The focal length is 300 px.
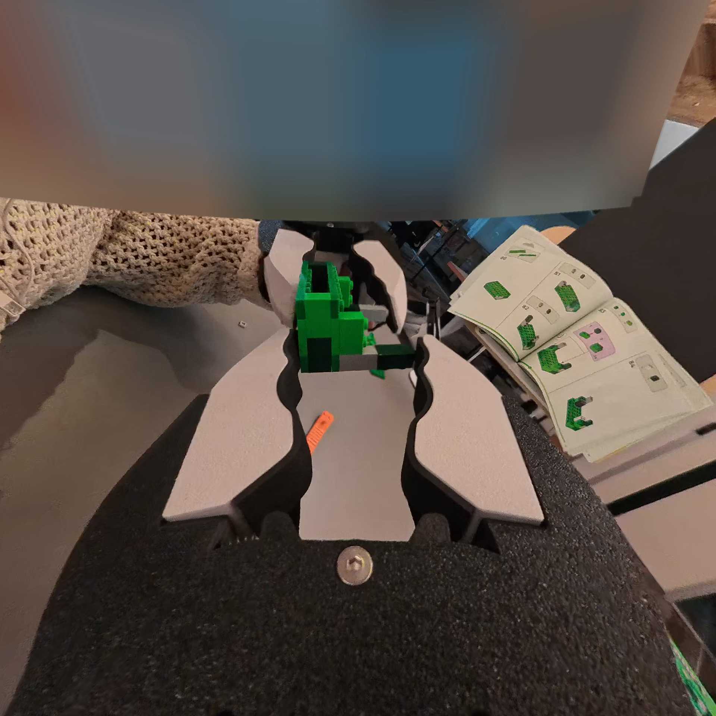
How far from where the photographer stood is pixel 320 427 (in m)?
0.37

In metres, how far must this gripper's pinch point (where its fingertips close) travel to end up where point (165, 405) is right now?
0.23

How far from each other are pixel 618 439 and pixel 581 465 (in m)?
3.46

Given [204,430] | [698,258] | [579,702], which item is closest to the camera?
[579,702]

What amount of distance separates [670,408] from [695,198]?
0.32 metres

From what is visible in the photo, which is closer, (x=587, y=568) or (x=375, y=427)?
(x=587, y=568)

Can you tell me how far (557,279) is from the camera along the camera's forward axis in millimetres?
481

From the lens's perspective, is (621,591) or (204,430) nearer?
(621,591)

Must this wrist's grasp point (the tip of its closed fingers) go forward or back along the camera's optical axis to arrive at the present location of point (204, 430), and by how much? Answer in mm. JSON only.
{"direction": "back", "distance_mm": 65}

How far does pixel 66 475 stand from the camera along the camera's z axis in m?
0.20

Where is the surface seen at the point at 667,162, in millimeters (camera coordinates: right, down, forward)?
(480, -303, 466)

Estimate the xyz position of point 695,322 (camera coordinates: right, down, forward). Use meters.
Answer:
(0.490, -0.052, 0.436)

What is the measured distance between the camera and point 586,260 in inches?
19.43

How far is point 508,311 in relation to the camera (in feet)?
1.59

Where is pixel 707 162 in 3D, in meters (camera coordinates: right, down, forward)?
(0.520, -0.291, 0.447)

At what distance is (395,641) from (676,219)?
67.8 centimetres

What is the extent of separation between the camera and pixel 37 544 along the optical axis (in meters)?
0.18

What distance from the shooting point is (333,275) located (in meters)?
0.14

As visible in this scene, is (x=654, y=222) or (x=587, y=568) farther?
(x=654, y=222)

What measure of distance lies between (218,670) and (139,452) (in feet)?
0.83

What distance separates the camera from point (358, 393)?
473mm

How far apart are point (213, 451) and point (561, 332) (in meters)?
0.56

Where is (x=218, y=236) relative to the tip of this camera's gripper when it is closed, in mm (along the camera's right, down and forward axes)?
(-127, -101, 129)

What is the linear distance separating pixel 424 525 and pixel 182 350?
338mm

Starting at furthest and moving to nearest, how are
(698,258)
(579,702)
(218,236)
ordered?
(698,258) → (218,236) → (579,702)

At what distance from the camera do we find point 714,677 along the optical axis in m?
2.12

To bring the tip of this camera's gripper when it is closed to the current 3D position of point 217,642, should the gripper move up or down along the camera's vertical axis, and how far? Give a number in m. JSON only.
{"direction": "down", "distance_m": 0.049}
